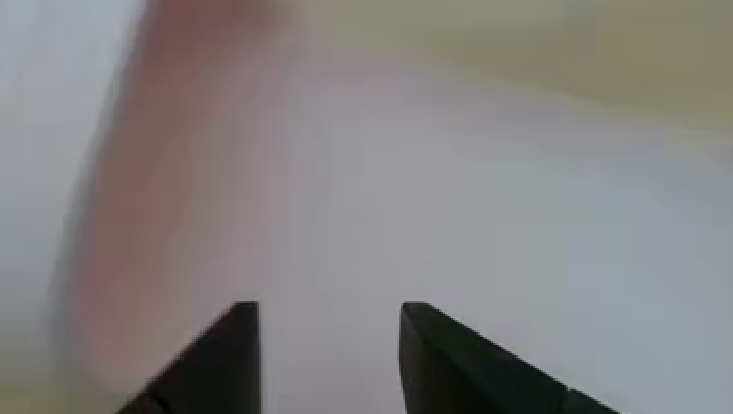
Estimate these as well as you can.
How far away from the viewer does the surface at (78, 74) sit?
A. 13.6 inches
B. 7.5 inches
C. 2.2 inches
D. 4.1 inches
D
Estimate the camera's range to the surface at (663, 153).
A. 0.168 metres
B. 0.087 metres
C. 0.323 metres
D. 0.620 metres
A
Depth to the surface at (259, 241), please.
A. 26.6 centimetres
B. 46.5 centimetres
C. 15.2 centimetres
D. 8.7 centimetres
C
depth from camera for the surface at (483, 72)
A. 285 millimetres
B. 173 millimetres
B
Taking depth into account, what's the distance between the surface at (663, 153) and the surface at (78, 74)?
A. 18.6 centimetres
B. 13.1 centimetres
B
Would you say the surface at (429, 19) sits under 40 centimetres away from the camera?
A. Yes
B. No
A
